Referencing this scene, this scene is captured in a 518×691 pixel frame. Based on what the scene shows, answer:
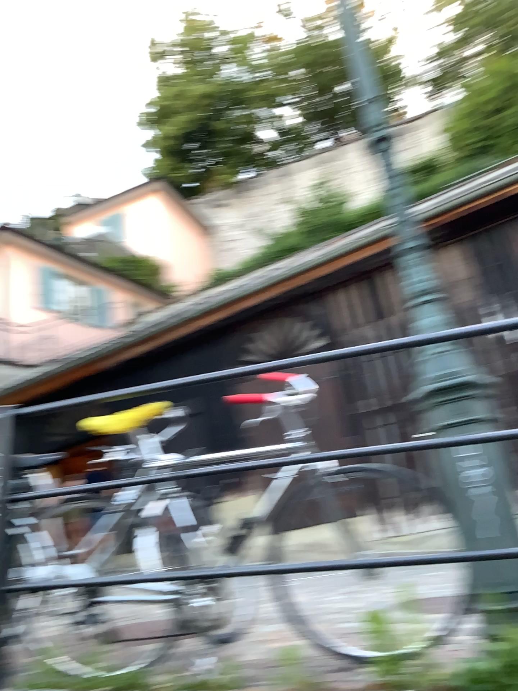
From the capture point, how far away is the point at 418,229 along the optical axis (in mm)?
2096

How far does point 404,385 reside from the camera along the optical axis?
1.89 m

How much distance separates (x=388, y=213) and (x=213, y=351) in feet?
2.79

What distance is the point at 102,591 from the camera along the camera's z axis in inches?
83.0

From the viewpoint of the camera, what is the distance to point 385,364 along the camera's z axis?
1896 millimetres

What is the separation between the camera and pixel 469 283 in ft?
6.23

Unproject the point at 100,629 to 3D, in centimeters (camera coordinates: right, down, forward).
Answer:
(-79, 146, 288)

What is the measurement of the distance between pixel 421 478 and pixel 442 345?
1.42 ft

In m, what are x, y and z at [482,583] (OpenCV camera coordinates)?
(0.67, 0.73, 1.71)

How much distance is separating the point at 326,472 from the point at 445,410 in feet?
1.42

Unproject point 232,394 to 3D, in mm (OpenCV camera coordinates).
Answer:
(-82, 178, 1837)

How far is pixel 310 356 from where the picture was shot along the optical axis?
73.0 inches

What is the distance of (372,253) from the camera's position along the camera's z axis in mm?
2197

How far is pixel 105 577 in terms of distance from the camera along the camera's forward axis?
205 cm

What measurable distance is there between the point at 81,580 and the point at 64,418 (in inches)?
23.9

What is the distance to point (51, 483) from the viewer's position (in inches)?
78.5

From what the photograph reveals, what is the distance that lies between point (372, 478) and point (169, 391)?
2.40ft
